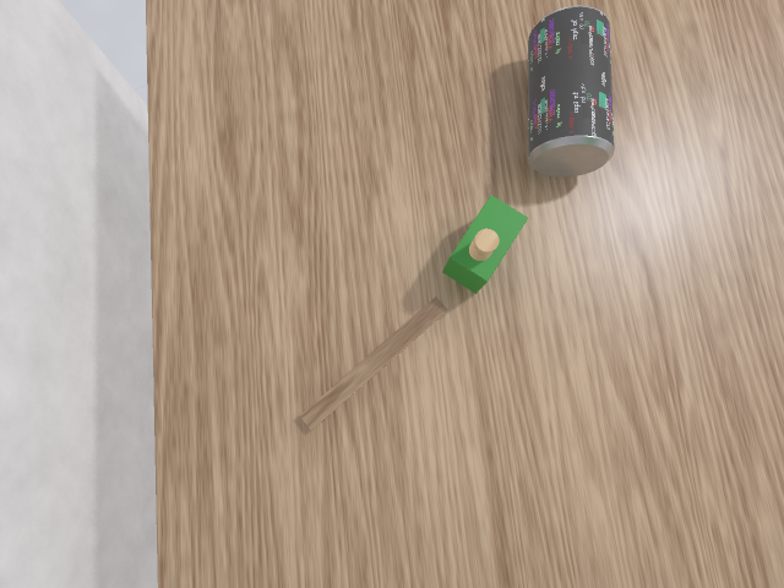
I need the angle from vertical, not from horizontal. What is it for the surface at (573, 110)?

Approximately 75 degrees.

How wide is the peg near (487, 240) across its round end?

Approximately 17 millimeters.

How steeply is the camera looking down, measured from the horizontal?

Approximately 79 degrees.

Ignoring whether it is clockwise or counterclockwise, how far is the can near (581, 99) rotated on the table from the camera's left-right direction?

Approximately 87 degrees.

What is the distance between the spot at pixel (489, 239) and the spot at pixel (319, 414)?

Approximately 186 millimeters.

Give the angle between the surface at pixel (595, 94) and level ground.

Approximately 16 degrees.

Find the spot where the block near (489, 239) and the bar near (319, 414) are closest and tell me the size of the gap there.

Approximately 22 millimeters.

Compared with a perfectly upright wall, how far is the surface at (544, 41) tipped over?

Approximately 35 degrees.

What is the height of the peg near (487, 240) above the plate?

Approximately 25 millimeters.

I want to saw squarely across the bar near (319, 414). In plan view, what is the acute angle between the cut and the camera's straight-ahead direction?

Approximately 41 degrees.

